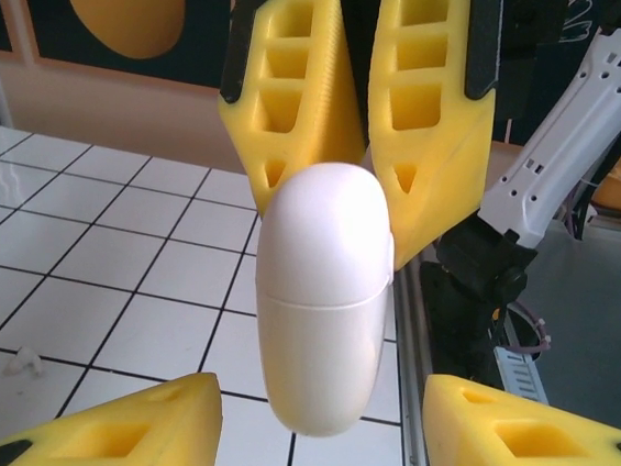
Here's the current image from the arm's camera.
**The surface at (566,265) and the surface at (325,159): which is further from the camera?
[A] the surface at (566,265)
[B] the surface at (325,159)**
A

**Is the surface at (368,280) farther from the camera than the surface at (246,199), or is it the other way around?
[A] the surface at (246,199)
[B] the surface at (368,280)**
A

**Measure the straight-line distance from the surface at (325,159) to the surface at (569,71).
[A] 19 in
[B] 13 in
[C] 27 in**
C

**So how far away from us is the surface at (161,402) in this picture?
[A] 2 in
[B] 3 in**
B

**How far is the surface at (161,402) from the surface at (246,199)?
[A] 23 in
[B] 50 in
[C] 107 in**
A

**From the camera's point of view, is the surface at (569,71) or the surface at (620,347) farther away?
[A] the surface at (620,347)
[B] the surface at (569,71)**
B

